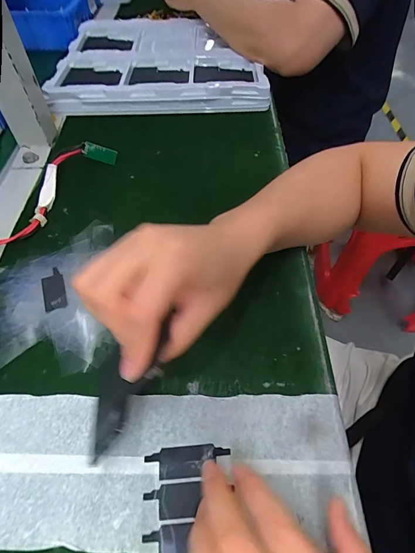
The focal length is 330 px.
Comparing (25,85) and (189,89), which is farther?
(189,89)

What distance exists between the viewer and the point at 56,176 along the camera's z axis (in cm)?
37.1

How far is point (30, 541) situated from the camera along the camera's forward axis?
0.199m

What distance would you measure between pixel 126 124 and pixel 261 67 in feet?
0.722

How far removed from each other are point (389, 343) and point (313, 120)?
0.813 meters

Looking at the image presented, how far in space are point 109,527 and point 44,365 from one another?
0.124 metres

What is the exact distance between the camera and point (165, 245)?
17.8 centimetres

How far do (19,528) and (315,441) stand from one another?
19.4cm

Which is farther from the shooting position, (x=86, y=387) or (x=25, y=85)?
(x=25, y=85)

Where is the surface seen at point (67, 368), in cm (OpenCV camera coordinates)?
(-11.0, 7.2, 26.2)

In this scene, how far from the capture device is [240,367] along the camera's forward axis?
260 millimetres

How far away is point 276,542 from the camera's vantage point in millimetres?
156

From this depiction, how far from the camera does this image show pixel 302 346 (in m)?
0.269

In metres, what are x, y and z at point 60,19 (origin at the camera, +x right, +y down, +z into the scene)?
(-0.243, -0.425, 0.553)

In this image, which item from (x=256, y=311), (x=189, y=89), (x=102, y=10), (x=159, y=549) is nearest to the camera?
(x=159, y=549)

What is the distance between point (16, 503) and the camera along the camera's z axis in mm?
211

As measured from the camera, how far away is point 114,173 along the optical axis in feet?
1.318

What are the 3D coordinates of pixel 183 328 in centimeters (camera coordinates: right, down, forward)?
(-1.4, 3.0, 19.1)

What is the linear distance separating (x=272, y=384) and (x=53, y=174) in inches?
12.42

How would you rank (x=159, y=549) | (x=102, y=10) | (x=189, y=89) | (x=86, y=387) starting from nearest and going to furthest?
1. (x=159, y=549)
2. (x=86, y=387)
3. (x=189, y=89)
4. (x=102, y=10)

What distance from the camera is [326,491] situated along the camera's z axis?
0.210 m

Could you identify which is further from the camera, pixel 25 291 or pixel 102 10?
pixel 102 10

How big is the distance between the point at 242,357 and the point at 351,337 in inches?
40.89
